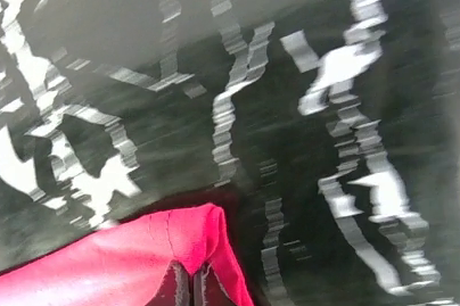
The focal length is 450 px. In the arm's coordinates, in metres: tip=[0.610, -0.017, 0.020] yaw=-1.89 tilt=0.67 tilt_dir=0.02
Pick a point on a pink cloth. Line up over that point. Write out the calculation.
Pink cloth: at (70, 299)
Where the gripper would land: (196, 266)
Offset right in the picture: about -0.047 m
Offset up in the picture: about -0.017 m
Picture right, in the arm's axes = (cos(yaw), sin(yaw)) = (cos(-1.89), sin(-1.89)) = (-0.314, -0.949)
Picture up, in the arm's axes = (-sin(yaw), cos(yaw)) = (0.949, -0.314)
Move = offset right * picture right + offset up * picture up = -0.047 * (-0.314, -0.949) + (-0.017) * (0.949, -0.314) = (-0.001, 0.050) m
Target = tip + move = (0.610, -0.017) + (-0.001, 0.050) = (0.609, 0.033) m
Distance to move = sqrt((-0.001)^2 + 0.050^2) = 0.050 m
Lined up before moving (within 0.02 m)? 0.050 >= 0.02, so no
